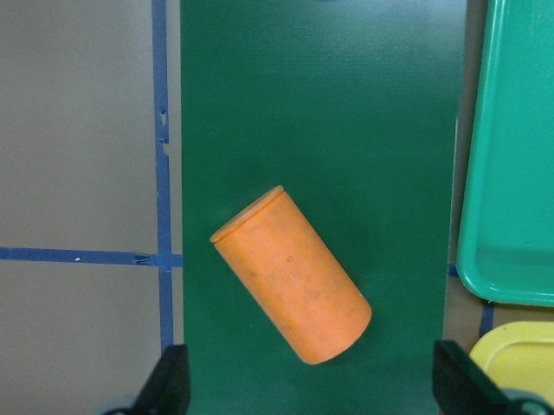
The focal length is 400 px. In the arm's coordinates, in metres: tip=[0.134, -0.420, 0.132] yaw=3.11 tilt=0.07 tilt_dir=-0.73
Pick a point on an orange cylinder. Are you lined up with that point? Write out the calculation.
Orange cylinder: at (294, 277)
Where the gripper would land: (307, 324)
Error right in the picture ~ -0.006 m
Error up in the picture ~ 0.023 m
Picture right, in the arm's axes = (cos(yaw), sin(yaw)) = (cos(3.11), sin(3.11)) = (-1.000, 0.032)
Picture up, in the arm's axes = (-sin(yaw), cos(yaw)) = (-0.032, -1.000)
Move = error right * picture right + error up * picture up = -0.006 * (-1.000, 0.032) + 0.023 * (-0.032, -1.000) = (0.005, -0.023) m
Target = tip + move = (0.134, -0.420) + (0.005, -0.023) = (0.139, -0.443) m
Length of the move = sqrt(0.005**2 + (-0.023)**2) = 0.024 m
Lined up (within 0.02 m)? 0.024 >= 0.02, so no
